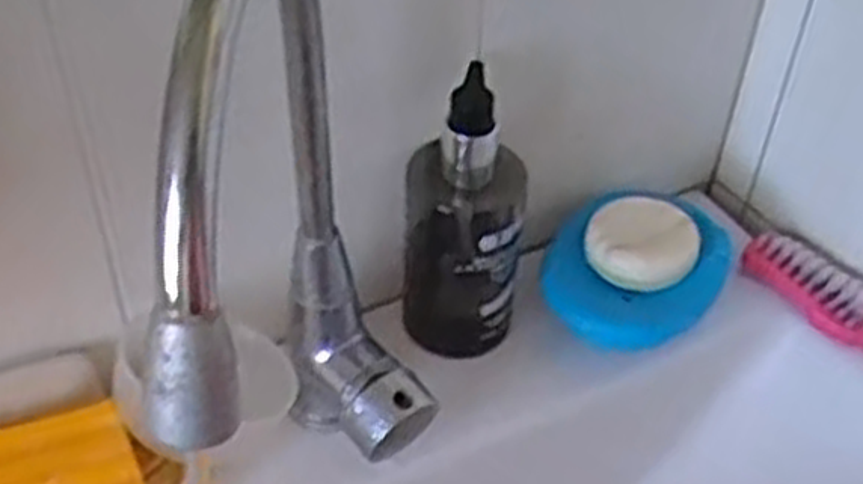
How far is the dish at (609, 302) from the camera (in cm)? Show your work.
Edges: (541, 270), (732, 270)
True span ≈ 11.1 cm
Span in the image = 732 − 541 = 191 px
Focal length ≈ 1140 px
Depth = focal length × true span / span in the image = 1140 × 11.1 / 191 = 66.3 cm
